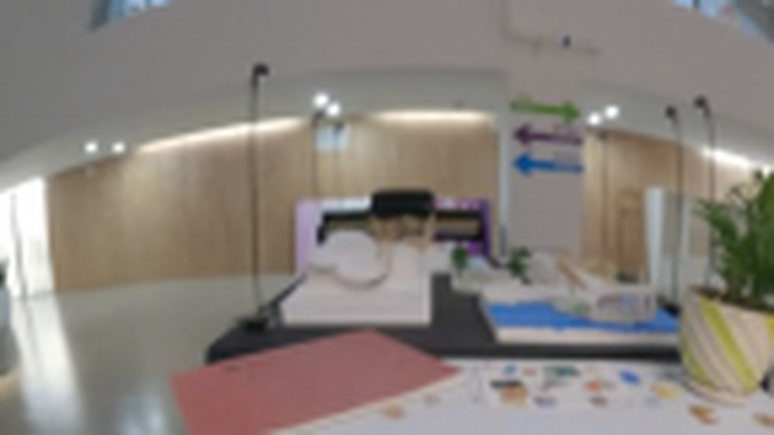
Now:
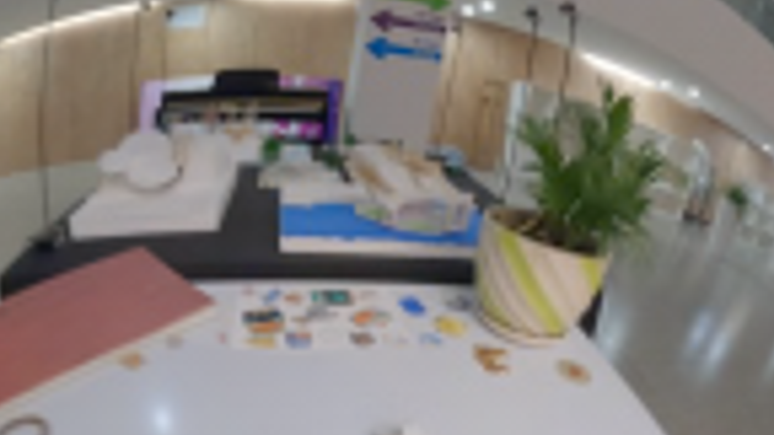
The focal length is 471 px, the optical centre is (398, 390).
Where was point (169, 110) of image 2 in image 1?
[330, 227]
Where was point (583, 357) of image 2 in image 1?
[770, 410]
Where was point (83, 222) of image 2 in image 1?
[294, 309]
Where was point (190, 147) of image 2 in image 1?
[392, 249]
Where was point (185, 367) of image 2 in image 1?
[448, 419]
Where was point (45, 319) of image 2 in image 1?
[288, 376]
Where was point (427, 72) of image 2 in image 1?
[570, 185]
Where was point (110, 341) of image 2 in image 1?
[367, 395]
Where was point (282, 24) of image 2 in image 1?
[424, 145]
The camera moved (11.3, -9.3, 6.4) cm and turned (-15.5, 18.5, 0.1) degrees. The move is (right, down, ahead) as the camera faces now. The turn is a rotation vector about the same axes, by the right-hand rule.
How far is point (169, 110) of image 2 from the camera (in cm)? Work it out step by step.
In image 1: (330, 227)
Lens distortion: too large to triangulate
Depth ≈ 281.0 cm
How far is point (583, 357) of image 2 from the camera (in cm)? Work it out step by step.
In image 1: (770, 410)
Lens distortion: too large to triangulate
Depth ≈ 63.9 cm
